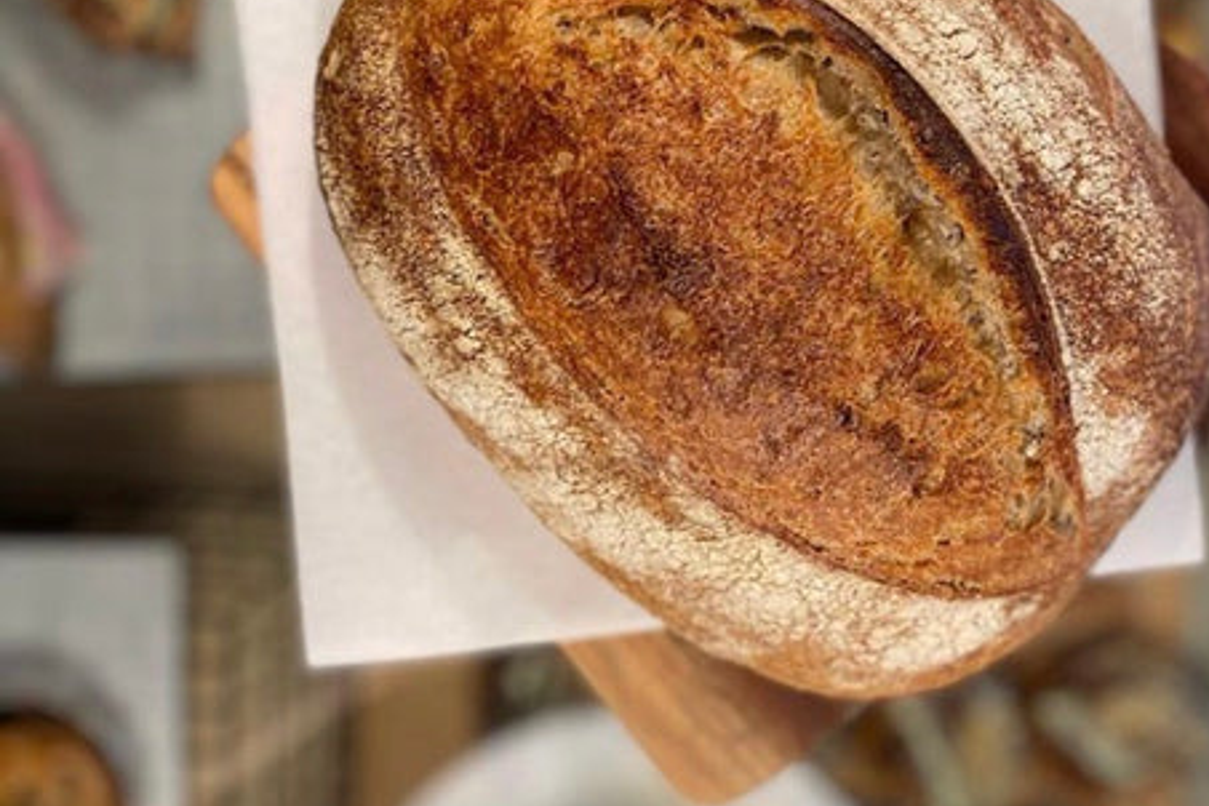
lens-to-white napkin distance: 64.8 centimetres
